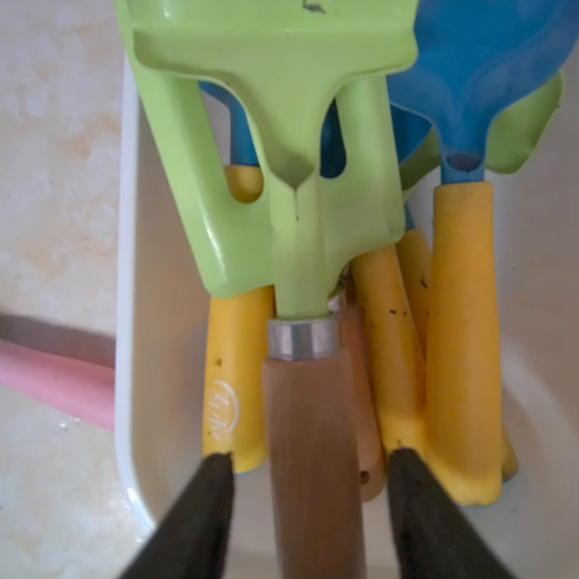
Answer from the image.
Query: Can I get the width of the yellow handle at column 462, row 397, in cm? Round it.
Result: 2 cm
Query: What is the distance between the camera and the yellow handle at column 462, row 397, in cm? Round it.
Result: 12 cm
